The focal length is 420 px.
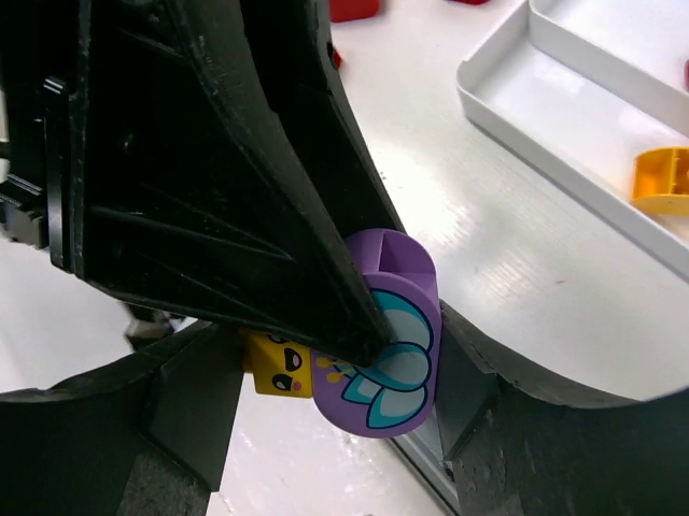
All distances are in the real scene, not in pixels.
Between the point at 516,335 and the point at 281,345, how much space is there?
229mm

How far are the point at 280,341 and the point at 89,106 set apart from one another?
3.01 inches

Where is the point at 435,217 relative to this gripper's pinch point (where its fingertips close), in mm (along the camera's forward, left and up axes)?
(194, -72, 49)

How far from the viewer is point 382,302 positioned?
116mm

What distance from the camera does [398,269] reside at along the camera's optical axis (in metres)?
0.134

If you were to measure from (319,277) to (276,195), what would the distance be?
23 millimetres

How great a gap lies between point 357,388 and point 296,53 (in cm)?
10.0

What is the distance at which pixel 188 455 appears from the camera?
94 mm

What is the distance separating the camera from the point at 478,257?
325 millimetres

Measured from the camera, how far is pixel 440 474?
312mm

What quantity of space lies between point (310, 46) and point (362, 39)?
1.042 ft

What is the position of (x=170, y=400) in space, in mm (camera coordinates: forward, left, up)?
(84, 37, -29)

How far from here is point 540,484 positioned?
0.063 metres

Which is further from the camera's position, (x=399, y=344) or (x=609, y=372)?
(x=609, y=372)

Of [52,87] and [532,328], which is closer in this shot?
[52,87]

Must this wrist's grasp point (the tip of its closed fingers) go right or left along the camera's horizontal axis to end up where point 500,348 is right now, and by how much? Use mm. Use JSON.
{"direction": "right", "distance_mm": 40}

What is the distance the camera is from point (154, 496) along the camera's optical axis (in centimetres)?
8.0

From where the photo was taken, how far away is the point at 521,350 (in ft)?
0.990

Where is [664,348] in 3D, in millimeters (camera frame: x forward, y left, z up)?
(271, -202, -61)

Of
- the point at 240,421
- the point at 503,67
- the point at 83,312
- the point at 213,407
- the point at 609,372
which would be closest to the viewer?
the point at 213,407

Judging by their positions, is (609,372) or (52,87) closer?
(52,87)

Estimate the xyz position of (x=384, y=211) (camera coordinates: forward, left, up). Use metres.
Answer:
(0.137, -0.010, 0.014)

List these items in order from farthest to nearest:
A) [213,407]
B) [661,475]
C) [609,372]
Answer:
[609,372]
[213,407]
[661,475]

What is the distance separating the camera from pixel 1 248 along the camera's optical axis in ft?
1.761

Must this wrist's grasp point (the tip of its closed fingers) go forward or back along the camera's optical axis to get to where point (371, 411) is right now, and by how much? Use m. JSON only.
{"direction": "back", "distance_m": 0.021}

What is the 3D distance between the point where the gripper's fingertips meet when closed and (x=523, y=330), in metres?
0.204

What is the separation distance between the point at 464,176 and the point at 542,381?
28.1 centimetres
